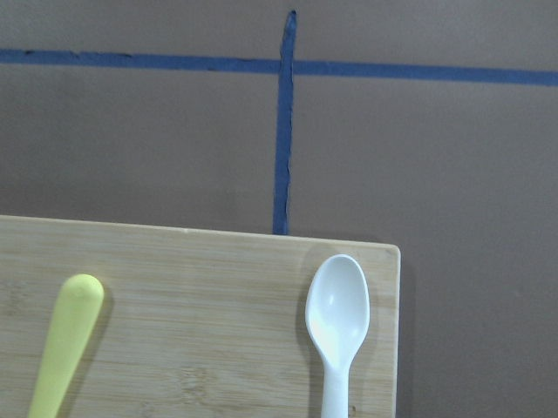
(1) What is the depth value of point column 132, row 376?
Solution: Around 21.6 cm.
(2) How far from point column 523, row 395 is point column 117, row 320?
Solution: Around 23.6 cm.
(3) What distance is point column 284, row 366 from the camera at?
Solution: Around 21.8 cm.
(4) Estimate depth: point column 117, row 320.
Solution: Around 22.0 cm.
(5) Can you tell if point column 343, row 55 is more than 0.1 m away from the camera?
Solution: Yes.
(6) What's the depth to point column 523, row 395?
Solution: Around 23.5 cm.
